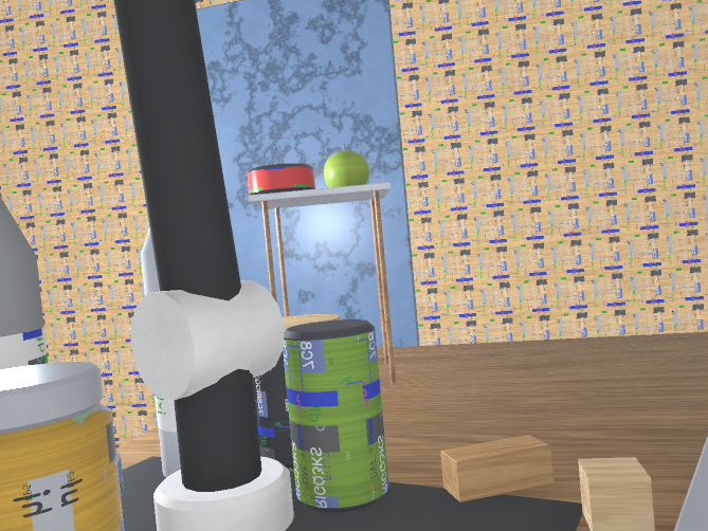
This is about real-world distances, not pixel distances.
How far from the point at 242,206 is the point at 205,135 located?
1.265 meters

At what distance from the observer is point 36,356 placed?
303 mm

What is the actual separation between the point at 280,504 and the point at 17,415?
0.212 meters

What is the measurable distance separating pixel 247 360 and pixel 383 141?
1.221 metres

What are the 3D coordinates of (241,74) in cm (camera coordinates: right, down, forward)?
(-28.9, -49.1, 162.9)

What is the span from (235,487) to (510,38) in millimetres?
2605

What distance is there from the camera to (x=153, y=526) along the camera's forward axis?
427mm

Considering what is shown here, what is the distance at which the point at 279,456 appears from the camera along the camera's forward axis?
51.1cm

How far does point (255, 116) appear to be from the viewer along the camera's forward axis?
1626 millimetres

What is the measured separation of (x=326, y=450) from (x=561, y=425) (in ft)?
0.832

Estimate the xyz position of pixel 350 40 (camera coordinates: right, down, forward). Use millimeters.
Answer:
(-8, -552, 1558)

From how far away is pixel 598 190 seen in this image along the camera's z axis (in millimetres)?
2631

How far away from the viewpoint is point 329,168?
0.863 meters

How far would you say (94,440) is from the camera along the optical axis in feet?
0.777

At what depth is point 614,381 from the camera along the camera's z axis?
71.0 centimetres

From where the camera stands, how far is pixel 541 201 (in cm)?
266.0

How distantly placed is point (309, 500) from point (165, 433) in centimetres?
15.4

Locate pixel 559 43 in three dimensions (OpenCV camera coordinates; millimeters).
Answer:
(845, -914, 2624)
